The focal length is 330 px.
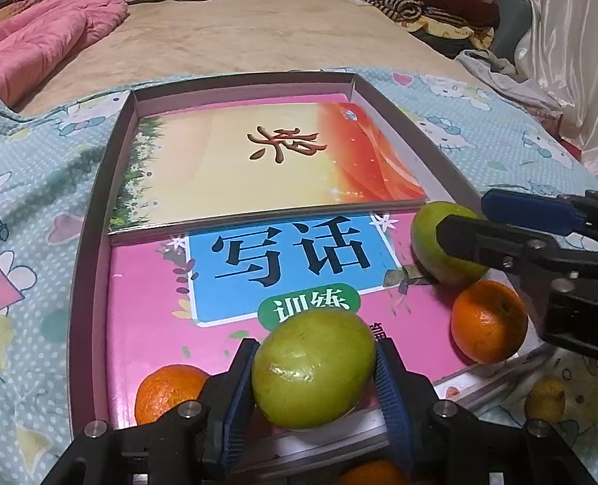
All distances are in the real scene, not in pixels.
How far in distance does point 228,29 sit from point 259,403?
66.7 cm

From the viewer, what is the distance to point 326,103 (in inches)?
11.35

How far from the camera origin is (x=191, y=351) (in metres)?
0.14

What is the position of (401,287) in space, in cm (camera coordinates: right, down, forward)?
(5.6, 2.4, 16.9)

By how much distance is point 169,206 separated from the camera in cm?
18.2

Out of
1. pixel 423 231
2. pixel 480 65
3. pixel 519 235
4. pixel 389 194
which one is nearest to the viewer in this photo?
pixel 519 235

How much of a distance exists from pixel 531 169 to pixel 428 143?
0.16 m

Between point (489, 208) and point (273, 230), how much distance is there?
0.12m

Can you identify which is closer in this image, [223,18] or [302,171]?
[302,171]

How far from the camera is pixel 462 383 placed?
133mm

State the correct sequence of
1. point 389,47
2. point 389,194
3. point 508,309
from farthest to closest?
point 389,47 → point 389,194 → point 508,309

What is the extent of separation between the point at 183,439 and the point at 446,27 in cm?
172.2

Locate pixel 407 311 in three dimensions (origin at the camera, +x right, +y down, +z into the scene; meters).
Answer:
(0.056, 0.036, 0.159)

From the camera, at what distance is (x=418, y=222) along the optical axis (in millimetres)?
170

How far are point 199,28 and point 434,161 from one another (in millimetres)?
594

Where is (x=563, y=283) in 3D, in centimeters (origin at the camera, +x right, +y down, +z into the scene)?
(7.4, 1.0, 6.9)

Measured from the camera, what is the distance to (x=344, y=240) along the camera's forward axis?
0.615ft

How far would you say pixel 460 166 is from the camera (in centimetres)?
25.4

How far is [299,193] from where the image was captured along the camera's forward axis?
0.20m

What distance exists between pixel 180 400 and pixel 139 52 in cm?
56.6

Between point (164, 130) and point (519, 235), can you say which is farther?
point (164, 130)

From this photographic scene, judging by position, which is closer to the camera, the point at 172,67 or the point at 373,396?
the point at 373,396

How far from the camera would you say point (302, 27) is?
57.7 cm
